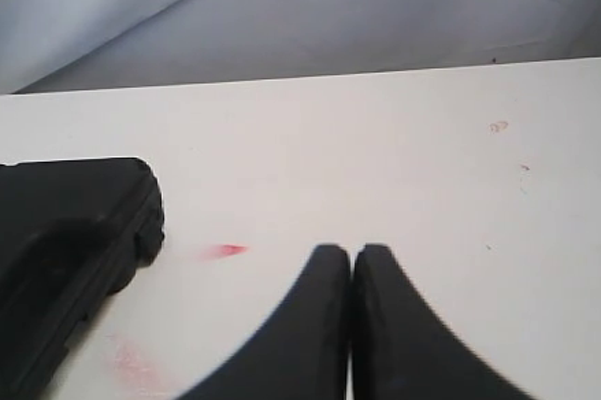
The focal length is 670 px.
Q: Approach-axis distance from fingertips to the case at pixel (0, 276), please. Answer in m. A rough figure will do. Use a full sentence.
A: Ignoring sideways offset, the case at pixel (0, 276) is ahead of the fingertips along the gripper's axis by 0.23 metres.
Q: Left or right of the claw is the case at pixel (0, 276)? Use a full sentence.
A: In this image, the case at pixel (0, 276) sits on the gripper's left.
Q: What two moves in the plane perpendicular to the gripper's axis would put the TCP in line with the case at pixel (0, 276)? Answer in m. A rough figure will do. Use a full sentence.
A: The in-plane displacement from the gripper axis to the case at pixel (0, 276) amounts to 0.19 metres to the left and 0.13 metres down.
